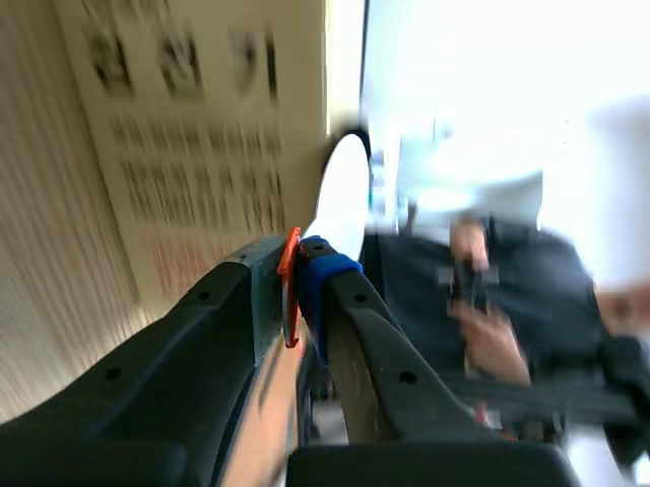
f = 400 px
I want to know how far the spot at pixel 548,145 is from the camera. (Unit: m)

~2.412 meters.

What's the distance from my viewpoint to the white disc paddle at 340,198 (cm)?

~16.2 centimeters.

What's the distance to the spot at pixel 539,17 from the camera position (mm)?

~1555 millimeters.

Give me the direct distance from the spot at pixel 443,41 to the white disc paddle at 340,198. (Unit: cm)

~193.4 centimeters.

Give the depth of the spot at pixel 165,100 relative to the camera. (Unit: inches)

~5.9 inches.

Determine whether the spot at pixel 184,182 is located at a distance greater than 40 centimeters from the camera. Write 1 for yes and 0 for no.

0

